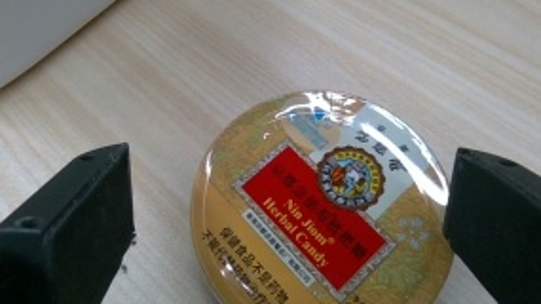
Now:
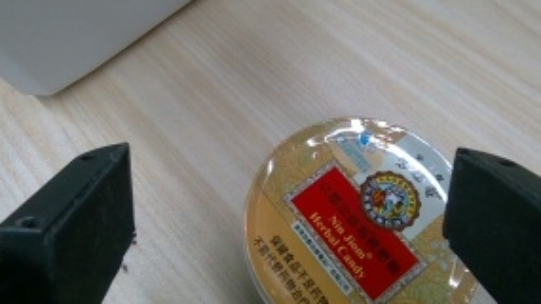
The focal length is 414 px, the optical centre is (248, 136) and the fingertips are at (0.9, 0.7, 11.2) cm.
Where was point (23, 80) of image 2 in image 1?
out of view
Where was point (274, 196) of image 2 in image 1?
[222, 184]
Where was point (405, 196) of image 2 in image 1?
[367, 172]
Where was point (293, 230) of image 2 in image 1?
[245, 220]
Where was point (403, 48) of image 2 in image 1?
[362, 18]
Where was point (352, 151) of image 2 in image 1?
[306, 127]
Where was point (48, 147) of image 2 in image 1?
out of view
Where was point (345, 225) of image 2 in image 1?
[303, 209]
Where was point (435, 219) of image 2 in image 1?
[402, 194]
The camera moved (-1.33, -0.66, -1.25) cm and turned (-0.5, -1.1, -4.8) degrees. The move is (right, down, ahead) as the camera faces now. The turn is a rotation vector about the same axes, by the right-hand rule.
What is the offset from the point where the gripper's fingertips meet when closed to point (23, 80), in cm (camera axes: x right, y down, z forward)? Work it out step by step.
Match in image 1: out of view, so can't triangulate
Depth by eye ~ 14.6 cm
Right of the camera = (x - centre x) * depth / focal length = (23 - 248) * 14.6 / 414 = -7.9 cm
Down from the camera = (y - centre y) * depth / focal length = (80 - 136) * 14.6 / 414 = -2.0 cm
Offset = (right, down, depth) - fingertips = (-7.9, -2.0, 14.6) - (0.9, 0.7, 11.2) = (-8.8, -2.7, 3.4) cm
Would the fingertips close on that exact spot? no
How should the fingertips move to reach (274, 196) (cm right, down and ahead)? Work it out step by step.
Match in image 1: (222, 184)
Lens distortion: small
Without the rotation = (222, 184) rotated by (0.5, 1.1, 4.8) degrees = (226, 178)
Disparity in x = 226 - 274 = -48 px
Pixels from centre = 226 - 248 = -22 px
Depth = (focal length * move right - pixels from centre * move ahead) / disparity = (414 * (-1.33) - (-22) * (-1.25)) / (-48) = (-550.62 - 27.5) / (-48) = -578.12 / (-48) = 12.0 cm
Right of the camera = (x - centre x) * depth / focal length = (274 - 248) * 12.0 / 414 = 0.8 cm
Down from the camera = (y - centre y) * depth / focal length = (196 - 136) * 12.0 / 414 = 1.7 cm
Offset = (right, down, depth) - fingertips = (0.8, 1.7, 12.0) - (0.9, 0.7, 11.2) = (-0.1, 1.0, 0.8) cm
Would the fingertips close on that exact spot? maybe
